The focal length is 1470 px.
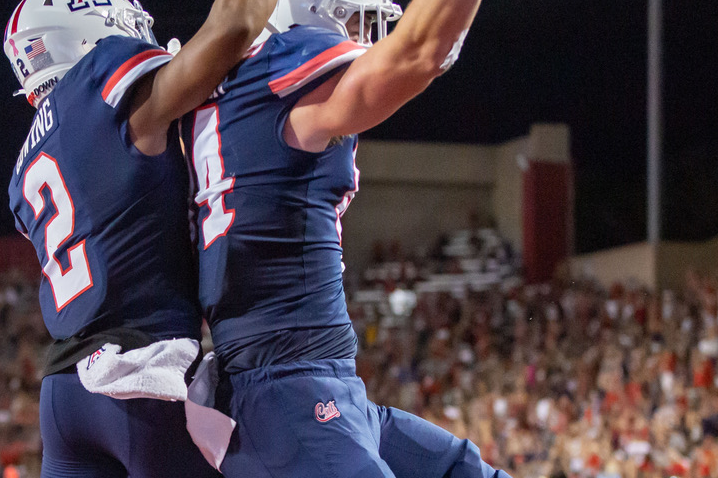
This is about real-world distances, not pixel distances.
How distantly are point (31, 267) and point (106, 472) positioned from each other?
24005mm

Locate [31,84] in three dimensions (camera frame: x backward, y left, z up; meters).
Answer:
(-3.89, 0.87, 0.41)

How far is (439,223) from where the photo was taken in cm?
2662

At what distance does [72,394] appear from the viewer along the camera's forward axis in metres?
3.57

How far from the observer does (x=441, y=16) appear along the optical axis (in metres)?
2.83

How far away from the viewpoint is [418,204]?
2649cm

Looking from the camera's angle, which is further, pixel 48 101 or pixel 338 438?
pixel 48 101

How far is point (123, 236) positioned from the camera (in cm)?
347

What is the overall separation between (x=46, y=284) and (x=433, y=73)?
1.27m

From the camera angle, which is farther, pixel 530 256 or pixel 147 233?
pixel 530 256

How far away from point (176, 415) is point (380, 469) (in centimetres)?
57

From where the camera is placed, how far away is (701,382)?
1596cm

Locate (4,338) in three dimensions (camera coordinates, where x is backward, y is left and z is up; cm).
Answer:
(-2409, 580, -163)

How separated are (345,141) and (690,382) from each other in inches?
540

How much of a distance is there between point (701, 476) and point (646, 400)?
2.66m

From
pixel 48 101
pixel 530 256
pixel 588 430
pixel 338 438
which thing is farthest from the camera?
pixel 530 256

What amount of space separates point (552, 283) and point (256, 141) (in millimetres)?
20049

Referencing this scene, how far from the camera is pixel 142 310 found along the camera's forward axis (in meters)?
3.44

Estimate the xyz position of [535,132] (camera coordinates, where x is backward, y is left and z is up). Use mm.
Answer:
(-26456, -3188, 1924)

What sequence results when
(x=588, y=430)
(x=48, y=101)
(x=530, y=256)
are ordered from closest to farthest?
(x=48, y=101)
(x=588, y=430)
(x=530, y=256)

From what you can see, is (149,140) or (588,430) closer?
(149,140)

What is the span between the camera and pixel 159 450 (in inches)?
136

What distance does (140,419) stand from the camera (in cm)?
345
